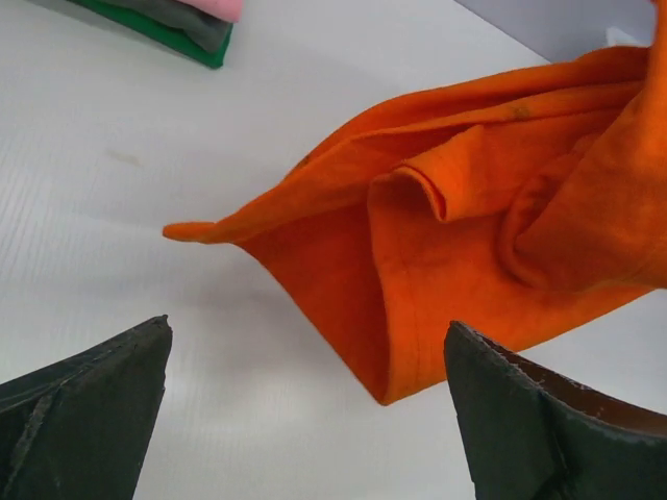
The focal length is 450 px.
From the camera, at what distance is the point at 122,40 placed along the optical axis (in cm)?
36.9

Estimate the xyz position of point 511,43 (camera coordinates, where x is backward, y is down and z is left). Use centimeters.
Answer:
(-70.9, -32.9, -28.2)

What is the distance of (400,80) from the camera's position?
0.539m

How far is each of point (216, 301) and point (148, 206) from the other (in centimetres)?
8.8

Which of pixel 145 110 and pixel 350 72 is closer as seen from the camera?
pixel 145 110

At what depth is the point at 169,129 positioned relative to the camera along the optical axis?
1.200 feet

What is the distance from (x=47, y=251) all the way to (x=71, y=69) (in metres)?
0.147

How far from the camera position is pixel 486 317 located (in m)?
0.218

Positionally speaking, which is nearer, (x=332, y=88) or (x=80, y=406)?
(x=80, y=406)

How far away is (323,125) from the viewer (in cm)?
45.3

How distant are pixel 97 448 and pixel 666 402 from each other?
2.519 ft

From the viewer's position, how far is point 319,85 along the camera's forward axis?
468 mm

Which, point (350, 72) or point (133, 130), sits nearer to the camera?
point (133, 130)

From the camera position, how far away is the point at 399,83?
0.535 m

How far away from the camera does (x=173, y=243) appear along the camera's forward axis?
0.339 meters

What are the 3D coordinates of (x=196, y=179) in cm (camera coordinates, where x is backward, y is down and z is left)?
(-36.5, -5.7, 11.2)

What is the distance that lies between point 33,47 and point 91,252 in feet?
0.540
